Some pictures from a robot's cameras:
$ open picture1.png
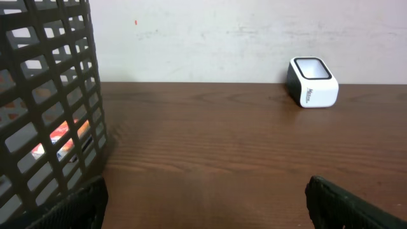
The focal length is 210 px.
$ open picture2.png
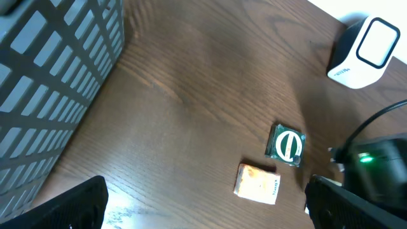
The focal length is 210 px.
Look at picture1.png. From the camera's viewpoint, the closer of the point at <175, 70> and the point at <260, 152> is the point at <260, 152>.
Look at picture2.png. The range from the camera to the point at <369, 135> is 45.8cm.
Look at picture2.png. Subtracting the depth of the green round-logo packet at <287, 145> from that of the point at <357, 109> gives 7.9cm.
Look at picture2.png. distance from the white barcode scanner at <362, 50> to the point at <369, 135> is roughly 19.1cm
